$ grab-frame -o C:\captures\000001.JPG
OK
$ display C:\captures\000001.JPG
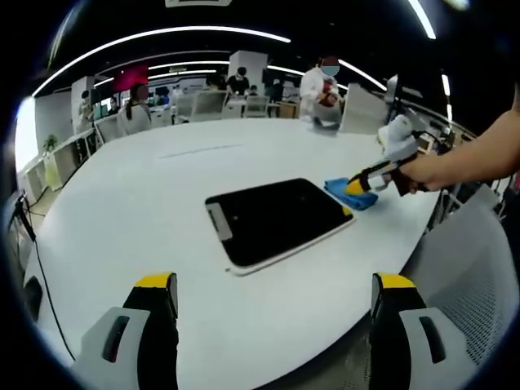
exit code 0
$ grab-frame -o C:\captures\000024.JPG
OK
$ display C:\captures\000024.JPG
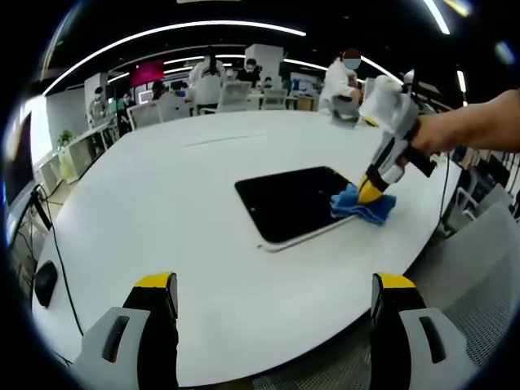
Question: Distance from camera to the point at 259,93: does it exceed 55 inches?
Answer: Yes

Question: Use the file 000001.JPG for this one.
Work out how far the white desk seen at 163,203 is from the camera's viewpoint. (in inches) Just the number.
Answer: 11.6

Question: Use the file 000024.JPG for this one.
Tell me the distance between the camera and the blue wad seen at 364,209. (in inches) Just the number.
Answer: 9.8

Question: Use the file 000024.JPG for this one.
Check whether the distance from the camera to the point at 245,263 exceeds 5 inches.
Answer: Yes

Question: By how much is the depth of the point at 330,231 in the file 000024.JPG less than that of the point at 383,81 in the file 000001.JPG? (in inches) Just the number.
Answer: 124.0

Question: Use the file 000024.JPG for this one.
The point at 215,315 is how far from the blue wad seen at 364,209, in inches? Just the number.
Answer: 10.3

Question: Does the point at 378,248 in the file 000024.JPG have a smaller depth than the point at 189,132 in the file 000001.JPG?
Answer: Yes

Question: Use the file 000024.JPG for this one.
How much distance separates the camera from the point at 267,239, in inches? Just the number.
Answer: 8.5

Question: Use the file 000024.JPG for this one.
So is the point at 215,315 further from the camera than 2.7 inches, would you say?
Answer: Yes

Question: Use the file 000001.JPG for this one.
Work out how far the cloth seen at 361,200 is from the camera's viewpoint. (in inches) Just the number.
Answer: 12.5

